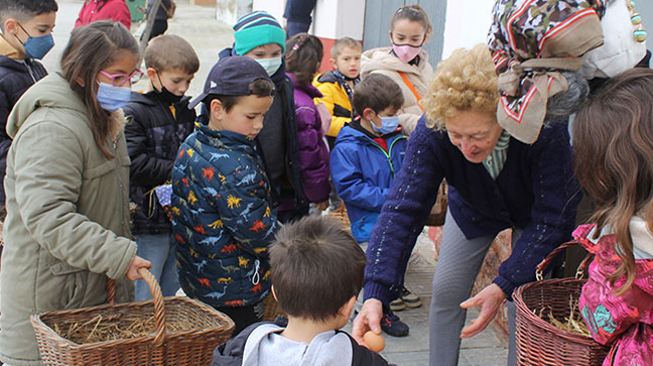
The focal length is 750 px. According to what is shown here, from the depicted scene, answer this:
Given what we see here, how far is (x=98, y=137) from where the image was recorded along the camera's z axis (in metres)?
2.71

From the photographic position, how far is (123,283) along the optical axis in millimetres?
2962

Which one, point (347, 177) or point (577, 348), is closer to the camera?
point (577, 348)

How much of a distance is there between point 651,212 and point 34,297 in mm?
2013

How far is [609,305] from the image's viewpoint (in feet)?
6.17

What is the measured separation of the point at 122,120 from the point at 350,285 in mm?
1310

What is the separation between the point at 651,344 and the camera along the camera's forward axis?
1.84 m

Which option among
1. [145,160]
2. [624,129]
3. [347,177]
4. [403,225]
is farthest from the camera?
[347,177]

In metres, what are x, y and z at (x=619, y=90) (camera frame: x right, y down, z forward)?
(0.72, -0.23, 1.85)

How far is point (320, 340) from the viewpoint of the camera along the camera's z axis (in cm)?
196

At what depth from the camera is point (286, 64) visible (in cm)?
483

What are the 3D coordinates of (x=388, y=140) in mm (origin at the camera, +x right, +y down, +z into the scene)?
(374, -255, 4554)

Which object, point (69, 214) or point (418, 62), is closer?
point (69, 214)

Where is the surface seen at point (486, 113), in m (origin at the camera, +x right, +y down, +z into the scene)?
(0.55, -0.24, 2.61)

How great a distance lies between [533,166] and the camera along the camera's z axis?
9.35 feet

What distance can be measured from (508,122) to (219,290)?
58.6 inches

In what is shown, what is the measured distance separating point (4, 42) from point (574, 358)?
2.90 metres

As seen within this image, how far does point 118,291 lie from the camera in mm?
2934

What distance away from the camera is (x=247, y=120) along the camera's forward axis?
3.04 m

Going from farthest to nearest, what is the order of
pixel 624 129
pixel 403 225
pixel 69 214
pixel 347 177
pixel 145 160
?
pixel 347 177, pixel 145 160, pixel 403 225, pixel 69 214, pixel 624 129

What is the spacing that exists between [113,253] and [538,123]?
1430 millimetres

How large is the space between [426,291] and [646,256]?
3501 mm

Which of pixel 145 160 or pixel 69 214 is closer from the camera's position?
pixel 69 214
